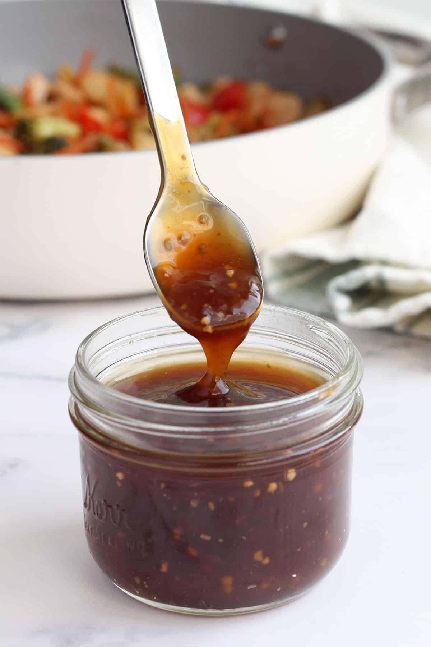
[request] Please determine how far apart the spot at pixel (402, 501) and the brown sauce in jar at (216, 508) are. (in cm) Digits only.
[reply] 10.7
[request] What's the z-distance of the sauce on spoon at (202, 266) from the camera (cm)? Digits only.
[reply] 44.1
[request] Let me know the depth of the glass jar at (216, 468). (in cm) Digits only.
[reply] 39.1
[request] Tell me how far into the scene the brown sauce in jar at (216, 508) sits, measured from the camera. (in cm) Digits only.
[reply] 39.6
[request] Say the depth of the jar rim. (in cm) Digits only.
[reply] 38.9
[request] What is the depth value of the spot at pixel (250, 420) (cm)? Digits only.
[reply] 39.1
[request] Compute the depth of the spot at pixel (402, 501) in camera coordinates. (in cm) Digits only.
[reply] 48.2
